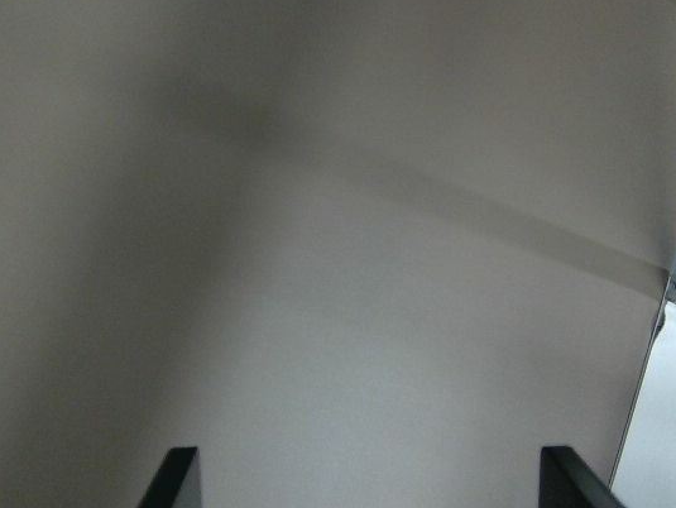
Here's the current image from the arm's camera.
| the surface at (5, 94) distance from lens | 40.9 cm |
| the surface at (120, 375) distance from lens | 42.5 cm |
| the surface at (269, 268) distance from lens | 46.4 cm |
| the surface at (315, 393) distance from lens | 47.6 cm |
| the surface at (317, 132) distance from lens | 47.8 cm |
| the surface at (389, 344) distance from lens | 49.7 cm |
